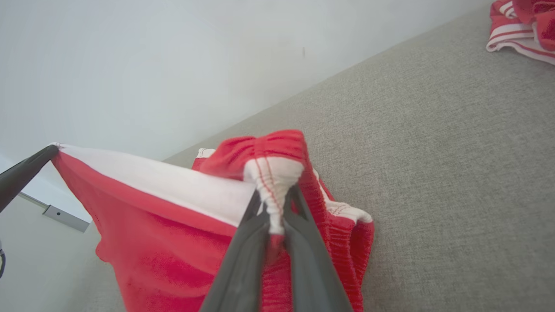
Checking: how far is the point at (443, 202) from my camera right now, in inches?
5.3 in.
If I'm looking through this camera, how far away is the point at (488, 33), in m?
0.215 m.
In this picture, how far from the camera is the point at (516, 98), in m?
0.152 m.
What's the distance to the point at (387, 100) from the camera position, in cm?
22.4 cm.
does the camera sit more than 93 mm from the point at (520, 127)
Yes.
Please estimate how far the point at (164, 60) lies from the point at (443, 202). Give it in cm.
56.5 cm.
